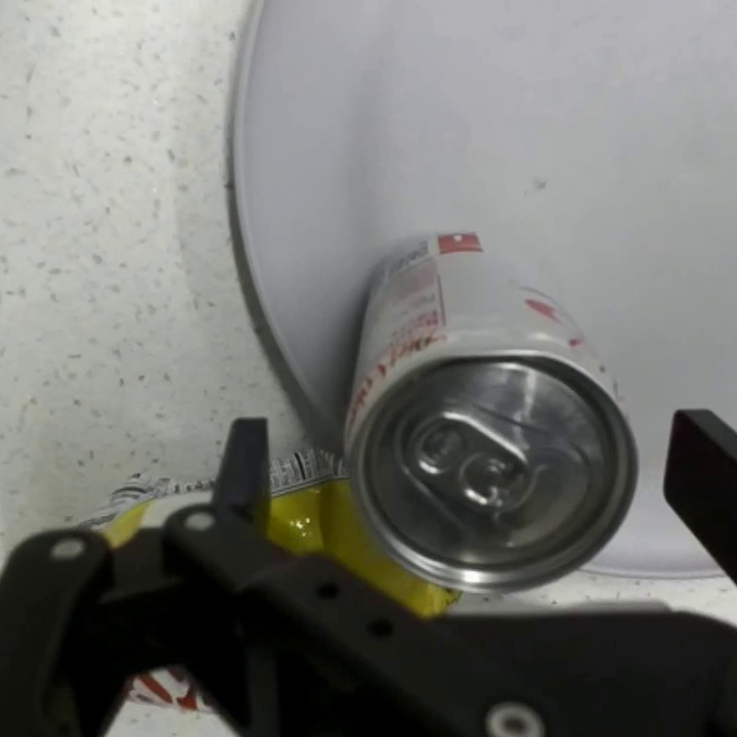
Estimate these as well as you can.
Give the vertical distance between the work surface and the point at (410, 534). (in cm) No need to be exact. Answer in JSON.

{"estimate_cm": 10}

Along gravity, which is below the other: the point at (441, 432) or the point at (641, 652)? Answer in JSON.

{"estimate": "point at (441, 432)"}

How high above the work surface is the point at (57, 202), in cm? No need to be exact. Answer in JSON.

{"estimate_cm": 0}

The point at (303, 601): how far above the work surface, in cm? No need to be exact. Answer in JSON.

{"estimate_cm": 16}

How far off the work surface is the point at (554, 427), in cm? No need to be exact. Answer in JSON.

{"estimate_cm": 10}

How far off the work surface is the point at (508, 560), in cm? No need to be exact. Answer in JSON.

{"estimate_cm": 11}

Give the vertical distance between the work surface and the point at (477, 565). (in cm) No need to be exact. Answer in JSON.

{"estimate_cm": 11}

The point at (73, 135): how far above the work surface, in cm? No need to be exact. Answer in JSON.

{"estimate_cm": 0}

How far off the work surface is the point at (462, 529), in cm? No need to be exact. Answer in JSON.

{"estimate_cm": 10}

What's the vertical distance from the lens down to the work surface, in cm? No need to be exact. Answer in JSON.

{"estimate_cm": 24}

